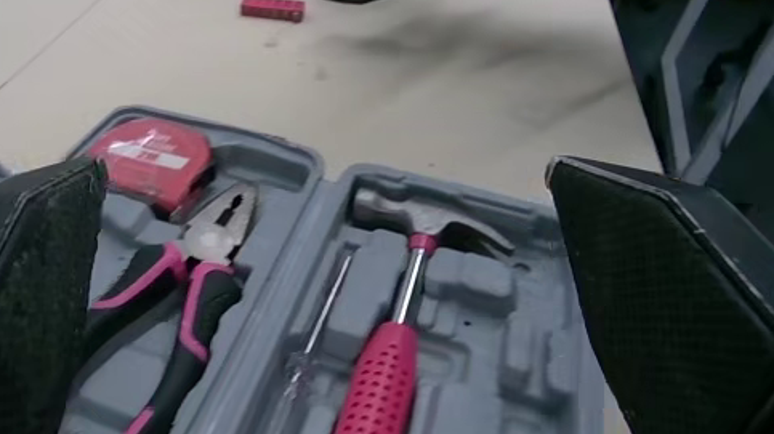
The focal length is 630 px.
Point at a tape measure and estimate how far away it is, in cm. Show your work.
Location: (148, 149)
Edge pixels: (106, 132), (204, 187)
Size in the image = sqrt((204 - 106)**2 + (187 - 132)**2) = 112 px
Real size ~ 5.6 cm
Depth = focal length * real size / size in the image = 630 * 5.6 / 112 = 31.5 cm
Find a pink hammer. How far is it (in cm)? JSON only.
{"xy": [382, 389], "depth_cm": 21.3}
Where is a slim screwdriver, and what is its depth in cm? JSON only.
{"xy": [292, 397], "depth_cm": 21.9}
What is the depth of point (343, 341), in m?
0.234
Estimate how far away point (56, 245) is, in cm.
7.6
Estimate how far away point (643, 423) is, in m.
0.074
